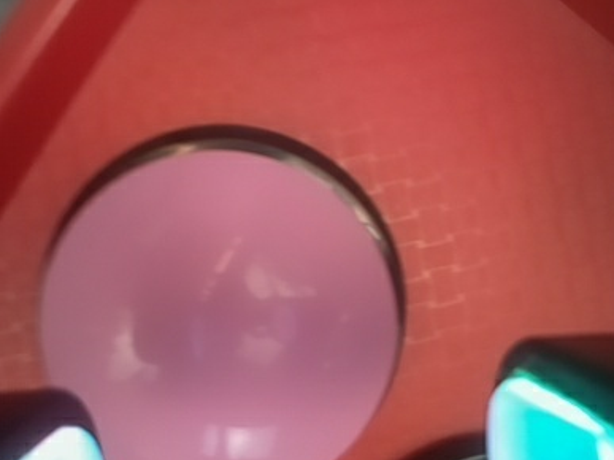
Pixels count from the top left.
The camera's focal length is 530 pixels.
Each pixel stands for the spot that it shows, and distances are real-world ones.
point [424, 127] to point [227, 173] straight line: 61 millimeters
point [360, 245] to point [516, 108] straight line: 68 millimeters
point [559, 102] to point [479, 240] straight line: 44 millimeters
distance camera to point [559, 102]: 143 millimeters
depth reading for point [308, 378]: 105 millimeters
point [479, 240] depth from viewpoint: 142 millimeters
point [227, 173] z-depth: 102 millimeters
